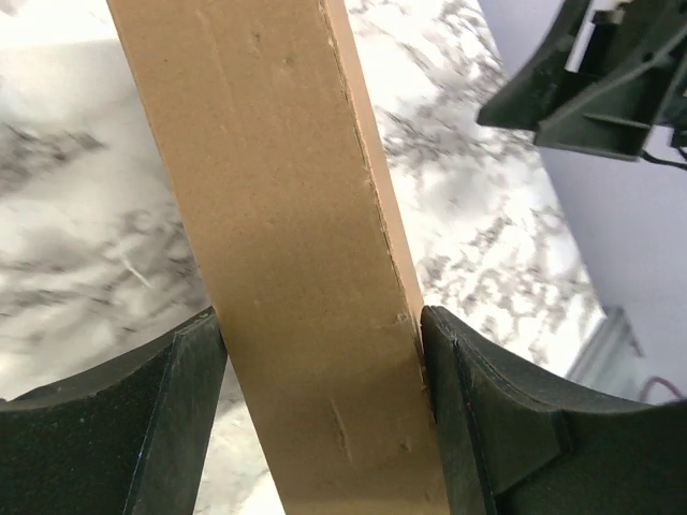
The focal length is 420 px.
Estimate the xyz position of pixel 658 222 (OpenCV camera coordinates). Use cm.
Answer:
(43.0, -5.6, 57.6)

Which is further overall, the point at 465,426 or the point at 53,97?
the point at 53,97

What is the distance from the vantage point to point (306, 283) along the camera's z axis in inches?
4.73

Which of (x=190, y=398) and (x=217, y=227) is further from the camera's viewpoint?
(x=217, y=227)

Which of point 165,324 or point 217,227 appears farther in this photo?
point 165,324

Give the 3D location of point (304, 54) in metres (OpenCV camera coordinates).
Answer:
(-0.011, -0.054, 0.108)

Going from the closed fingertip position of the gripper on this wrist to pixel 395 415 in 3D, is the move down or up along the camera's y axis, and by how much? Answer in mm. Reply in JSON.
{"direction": "down", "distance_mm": 27}

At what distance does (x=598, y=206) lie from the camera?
61.1 cm

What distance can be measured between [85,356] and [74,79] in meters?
0.16

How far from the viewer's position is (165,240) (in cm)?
25.2

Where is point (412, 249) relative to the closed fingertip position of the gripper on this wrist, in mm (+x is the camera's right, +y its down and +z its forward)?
(67, -31, 239)

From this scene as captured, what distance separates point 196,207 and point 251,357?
48mm

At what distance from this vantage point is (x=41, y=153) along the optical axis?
221mm

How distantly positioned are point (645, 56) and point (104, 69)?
0.34m

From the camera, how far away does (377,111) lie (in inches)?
15.69

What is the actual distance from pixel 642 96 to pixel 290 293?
0.950ft

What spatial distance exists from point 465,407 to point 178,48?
0.371 feet

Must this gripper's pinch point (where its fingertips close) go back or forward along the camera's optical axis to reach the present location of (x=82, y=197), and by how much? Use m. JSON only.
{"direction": "forward", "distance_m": 0.080}

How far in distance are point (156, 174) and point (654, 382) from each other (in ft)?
2.50

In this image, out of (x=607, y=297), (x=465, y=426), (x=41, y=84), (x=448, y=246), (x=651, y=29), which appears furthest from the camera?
(x=607, y=297)

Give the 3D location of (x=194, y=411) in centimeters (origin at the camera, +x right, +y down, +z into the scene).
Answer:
(-3.2, 3.1, 8.8)

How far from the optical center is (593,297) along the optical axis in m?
0.62

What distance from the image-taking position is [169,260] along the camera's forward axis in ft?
0.82

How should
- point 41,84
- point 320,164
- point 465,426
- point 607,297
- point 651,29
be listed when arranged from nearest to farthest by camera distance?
point 465,426
point 320,164
point 41,84
point 651,29
point 607,297

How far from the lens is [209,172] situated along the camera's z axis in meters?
0.12

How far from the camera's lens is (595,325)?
606mm

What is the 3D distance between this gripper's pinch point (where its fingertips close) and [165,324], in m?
0.14
